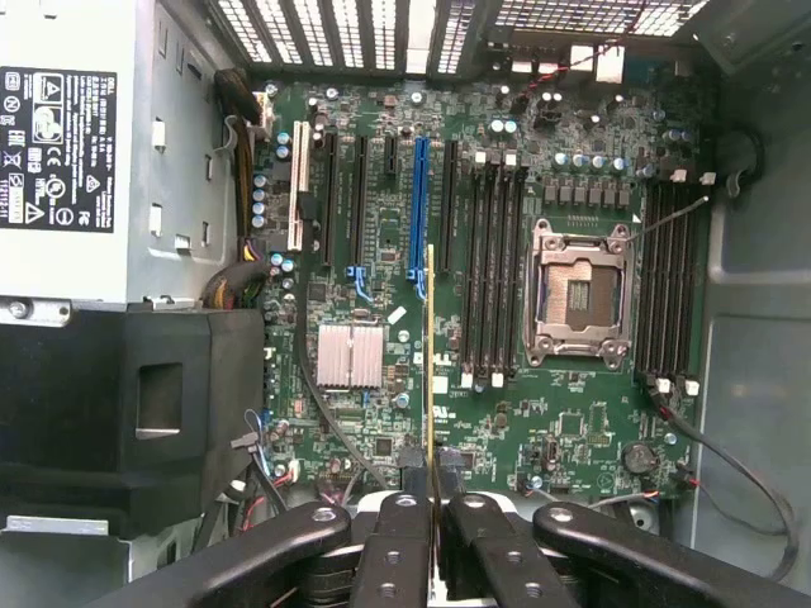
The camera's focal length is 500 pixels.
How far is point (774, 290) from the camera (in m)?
0.292
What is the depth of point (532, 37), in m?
0.316
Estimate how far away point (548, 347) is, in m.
0.346
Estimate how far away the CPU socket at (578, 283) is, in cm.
34.9
